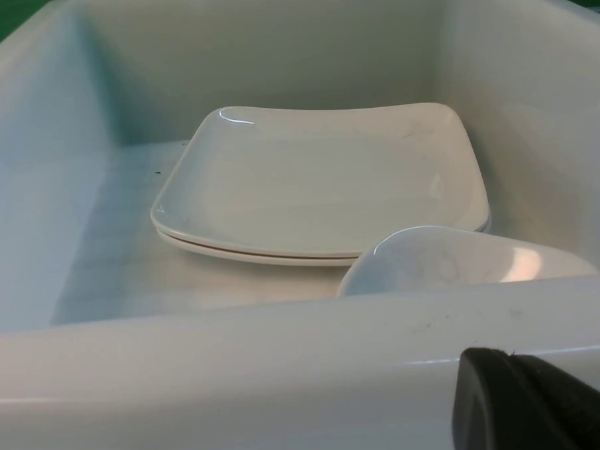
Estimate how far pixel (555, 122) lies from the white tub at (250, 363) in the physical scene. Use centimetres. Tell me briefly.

Measured point to point, the white tub at (250, 363) and pixel (555, 122) are 32.6cm apart.

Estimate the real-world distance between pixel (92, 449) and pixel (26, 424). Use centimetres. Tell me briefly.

In the real scene, pixel (92, 449) and pixel (26, 424) are separated by 1.8cm, point to point.

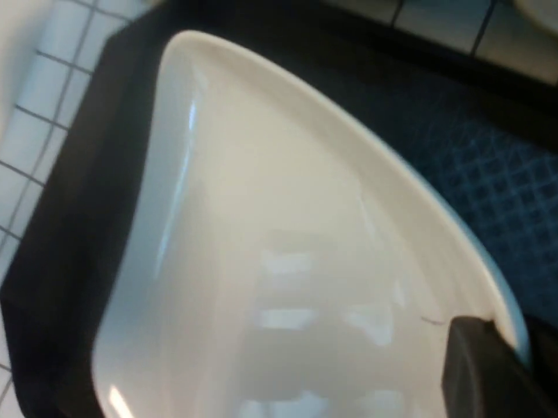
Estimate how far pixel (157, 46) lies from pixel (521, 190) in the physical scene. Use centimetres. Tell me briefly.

Measured point to point, pixel (521, 190) and pixel (157, 46) are 22.7cm apart.

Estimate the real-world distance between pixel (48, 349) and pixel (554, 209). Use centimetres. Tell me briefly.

In the real scene, pixel (48, 349) and pixel (554, 209) are separated by 30.9cm, point to point.

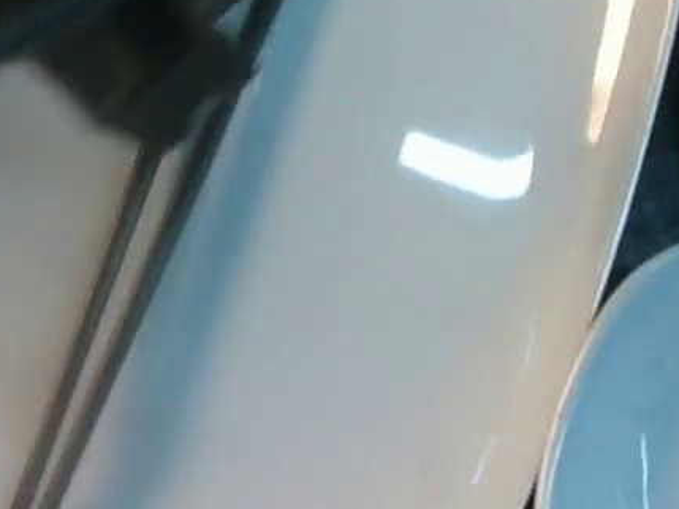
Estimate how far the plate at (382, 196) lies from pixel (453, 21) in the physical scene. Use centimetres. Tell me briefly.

Measured point to point, pixel (453, 21) and the plate at (382, 196) are 5.2cm apart.

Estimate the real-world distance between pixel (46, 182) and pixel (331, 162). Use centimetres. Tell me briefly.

In the real scene, pixel (46, 182) and pixel (331, 162) are separated by 7.4cm, point to point.

